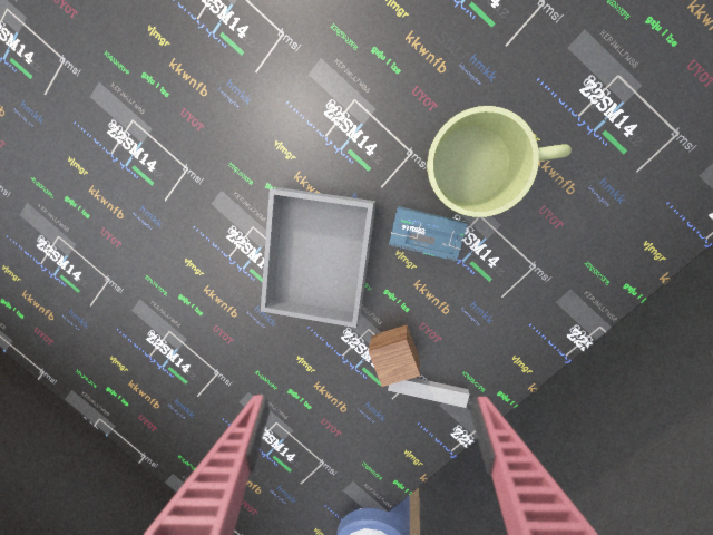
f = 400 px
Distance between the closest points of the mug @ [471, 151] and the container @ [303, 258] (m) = 0.054
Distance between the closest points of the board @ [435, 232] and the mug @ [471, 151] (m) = 0.013
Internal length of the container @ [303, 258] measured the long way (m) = 0.114
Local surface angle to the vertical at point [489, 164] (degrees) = 90
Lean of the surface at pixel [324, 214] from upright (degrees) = 90
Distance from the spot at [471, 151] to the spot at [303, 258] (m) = 0.195
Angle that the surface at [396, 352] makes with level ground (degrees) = 0
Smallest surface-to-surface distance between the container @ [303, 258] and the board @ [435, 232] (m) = 0.019
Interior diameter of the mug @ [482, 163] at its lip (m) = 0.075
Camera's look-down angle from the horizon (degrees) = 75
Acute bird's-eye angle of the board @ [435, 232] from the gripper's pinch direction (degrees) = 13
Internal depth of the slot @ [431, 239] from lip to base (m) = 0.004
